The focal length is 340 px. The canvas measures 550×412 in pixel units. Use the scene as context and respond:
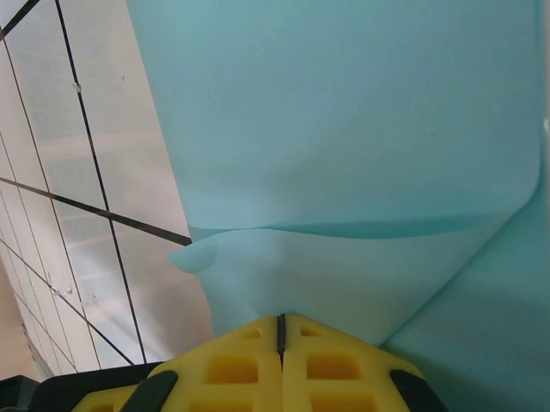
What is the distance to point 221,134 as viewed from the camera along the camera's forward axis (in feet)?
0.300

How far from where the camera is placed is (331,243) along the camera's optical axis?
0.077 metres

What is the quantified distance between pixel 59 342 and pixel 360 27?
0.447 meters

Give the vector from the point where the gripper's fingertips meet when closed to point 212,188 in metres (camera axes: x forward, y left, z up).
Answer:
(0.008, 0.021, 0.041)

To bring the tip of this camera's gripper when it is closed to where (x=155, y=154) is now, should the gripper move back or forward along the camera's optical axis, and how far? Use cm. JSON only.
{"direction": "forward", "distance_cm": 2.5}

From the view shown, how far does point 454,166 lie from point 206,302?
0.096 meters

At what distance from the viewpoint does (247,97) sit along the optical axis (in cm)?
8.1

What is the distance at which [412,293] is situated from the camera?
66 mm

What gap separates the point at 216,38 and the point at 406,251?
0.218ft

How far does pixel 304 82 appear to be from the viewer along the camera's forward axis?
6.9cm

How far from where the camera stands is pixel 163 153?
11.5 cm

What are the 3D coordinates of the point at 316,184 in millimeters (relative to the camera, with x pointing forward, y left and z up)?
(75, -9, 5)

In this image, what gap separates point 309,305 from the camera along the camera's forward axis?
0.087m

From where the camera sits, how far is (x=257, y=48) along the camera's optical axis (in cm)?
7.5

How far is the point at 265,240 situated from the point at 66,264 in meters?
0.227

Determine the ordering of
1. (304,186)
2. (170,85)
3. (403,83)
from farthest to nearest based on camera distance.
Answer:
(170,85), (304,186), (403,83)

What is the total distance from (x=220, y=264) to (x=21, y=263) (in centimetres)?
43.0

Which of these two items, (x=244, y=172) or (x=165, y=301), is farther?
(x=165, y=301)

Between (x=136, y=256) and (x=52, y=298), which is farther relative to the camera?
(x=52, y=298)

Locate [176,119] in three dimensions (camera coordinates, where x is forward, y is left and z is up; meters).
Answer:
(0.104, 0.030, 0.028)

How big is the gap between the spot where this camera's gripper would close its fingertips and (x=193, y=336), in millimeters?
60

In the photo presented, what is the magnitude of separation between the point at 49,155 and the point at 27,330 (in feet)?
1.742

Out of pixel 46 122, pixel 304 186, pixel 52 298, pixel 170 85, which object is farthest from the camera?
pixel 52 298

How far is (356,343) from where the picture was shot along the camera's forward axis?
0.073 m

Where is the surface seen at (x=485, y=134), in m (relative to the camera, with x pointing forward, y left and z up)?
(0.050, -0.032, 0.011)

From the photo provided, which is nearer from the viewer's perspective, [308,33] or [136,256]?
[308,33]

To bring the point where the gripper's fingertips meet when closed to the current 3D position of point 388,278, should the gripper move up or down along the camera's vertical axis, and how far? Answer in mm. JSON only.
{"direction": "up", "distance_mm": 20}
